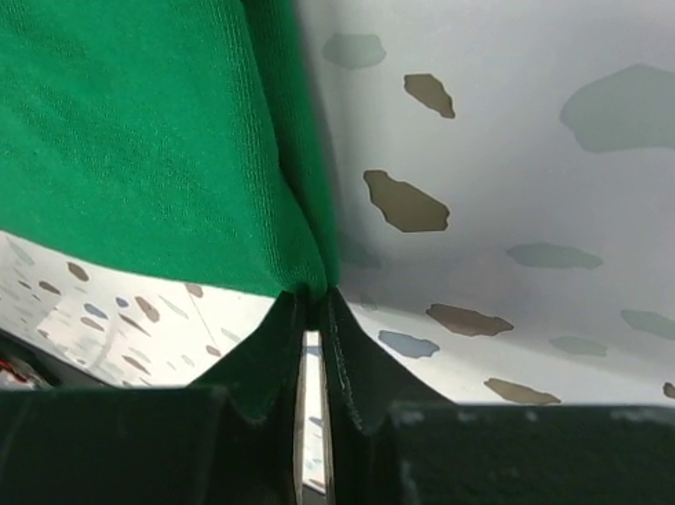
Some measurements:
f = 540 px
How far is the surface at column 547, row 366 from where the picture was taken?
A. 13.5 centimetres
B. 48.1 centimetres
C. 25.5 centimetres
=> A
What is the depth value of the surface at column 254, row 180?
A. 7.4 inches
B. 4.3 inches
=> B
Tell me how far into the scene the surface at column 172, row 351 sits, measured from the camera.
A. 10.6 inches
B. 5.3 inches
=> A
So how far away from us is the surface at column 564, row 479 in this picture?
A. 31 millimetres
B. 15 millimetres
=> A
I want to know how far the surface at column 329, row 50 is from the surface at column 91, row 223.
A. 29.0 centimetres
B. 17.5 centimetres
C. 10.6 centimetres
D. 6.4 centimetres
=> C
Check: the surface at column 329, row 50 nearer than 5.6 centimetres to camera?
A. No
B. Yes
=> A
